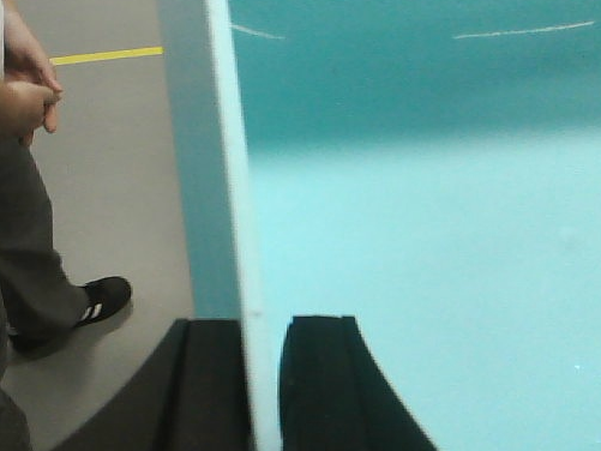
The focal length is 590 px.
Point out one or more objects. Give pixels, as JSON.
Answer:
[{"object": "blue bin", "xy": [460, 286]}]

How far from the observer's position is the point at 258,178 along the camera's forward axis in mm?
256

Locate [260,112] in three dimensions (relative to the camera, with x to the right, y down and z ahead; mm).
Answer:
(-17, -49, 253)

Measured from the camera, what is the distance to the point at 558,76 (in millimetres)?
263

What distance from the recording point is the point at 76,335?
1.388 m

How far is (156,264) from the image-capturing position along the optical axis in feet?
5.146

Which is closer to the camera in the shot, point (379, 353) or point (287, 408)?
point (287, 408)

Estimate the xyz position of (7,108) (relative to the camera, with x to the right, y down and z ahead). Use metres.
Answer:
(-0.297, -0.119, 0.579)

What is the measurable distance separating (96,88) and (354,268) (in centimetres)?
212.9

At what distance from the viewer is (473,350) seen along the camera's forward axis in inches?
9.53

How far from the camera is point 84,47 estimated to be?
2285mm

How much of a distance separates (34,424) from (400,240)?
120.3 centimetres

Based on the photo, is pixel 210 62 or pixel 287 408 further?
pixel 210 62

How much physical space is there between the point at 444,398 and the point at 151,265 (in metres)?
1.403

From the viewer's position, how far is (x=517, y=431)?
23.5 centimetres

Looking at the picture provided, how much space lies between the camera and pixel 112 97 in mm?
2124

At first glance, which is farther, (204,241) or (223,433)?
(204,241)
